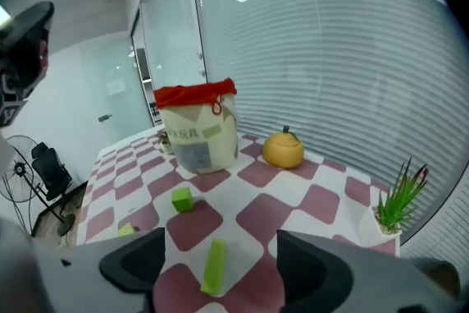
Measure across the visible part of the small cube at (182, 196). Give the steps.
True size ≈ 4.4 cm
Endpoints: (182, 187), (182, 212)
Apparent size = 212 - 187 = 25 px
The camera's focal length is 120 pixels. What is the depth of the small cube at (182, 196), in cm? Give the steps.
Depth = focal length × true size / apparent size = 120 × 4.4 / 25 = 21.1 cm
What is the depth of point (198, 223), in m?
0.192
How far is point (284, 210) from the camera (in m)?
0.187
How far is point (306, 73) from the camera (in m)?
0.278
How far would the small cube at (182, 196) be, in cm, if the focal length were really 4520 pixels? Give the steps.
Depth = focal length × true size / apparent size = 4520 × 4.4 / 25 = 795.5 cm
